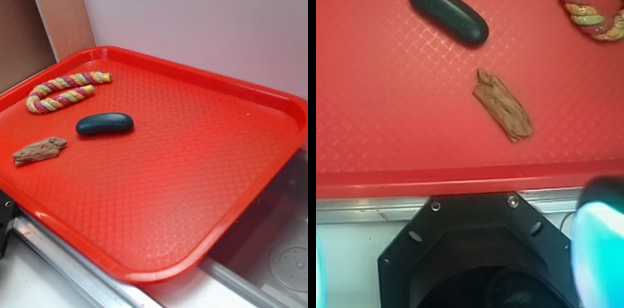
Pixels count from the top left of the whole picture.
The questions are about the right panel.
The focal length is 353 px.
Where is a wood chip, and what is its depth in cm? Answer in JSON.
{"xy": [503, 106], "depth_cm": 27.7}
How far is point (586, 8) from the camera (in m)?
0.275
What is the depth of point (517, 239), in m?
0.259
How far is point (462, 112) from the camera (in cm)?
28.5
